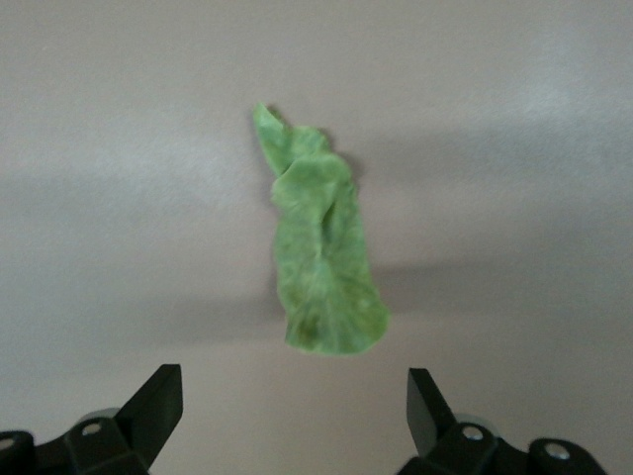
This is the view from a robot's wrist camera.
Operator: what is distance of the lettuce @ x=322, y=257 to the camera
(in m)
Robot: 0.230 meters.
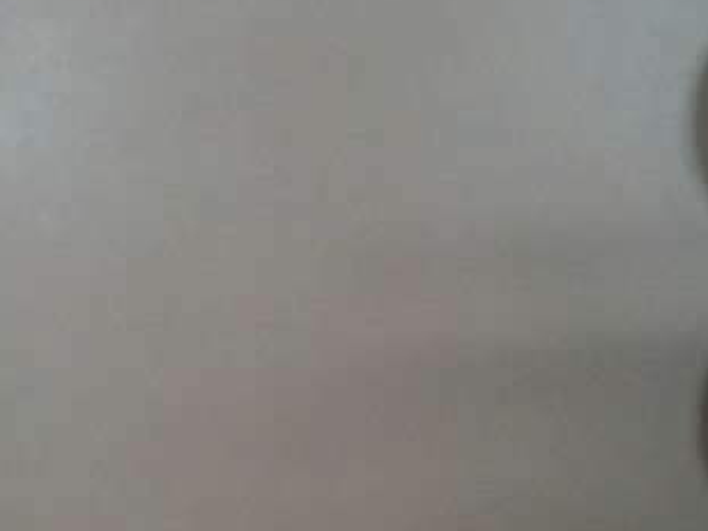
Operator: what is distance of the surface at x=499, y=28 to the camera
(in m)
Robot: 0.626 meters.
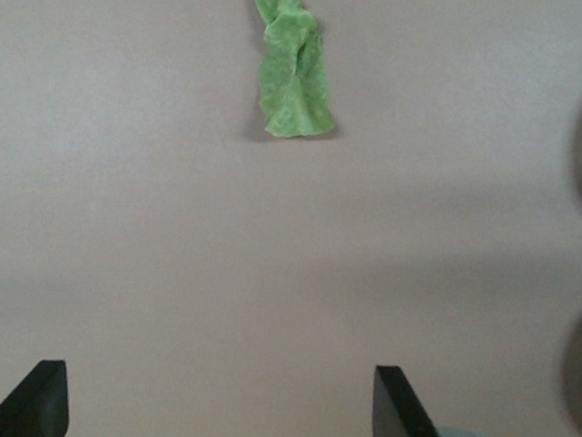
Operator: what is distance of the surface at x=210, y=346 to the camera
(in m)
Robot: 0.513 meters.
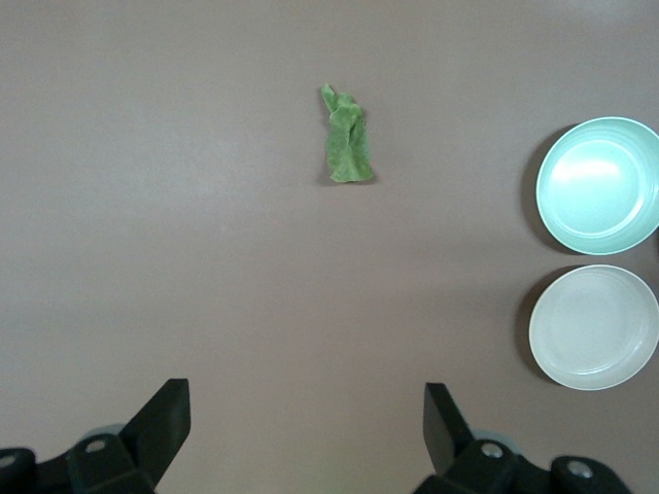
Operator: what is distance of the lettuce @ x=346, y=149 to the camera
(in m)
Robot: 0.571 meters.
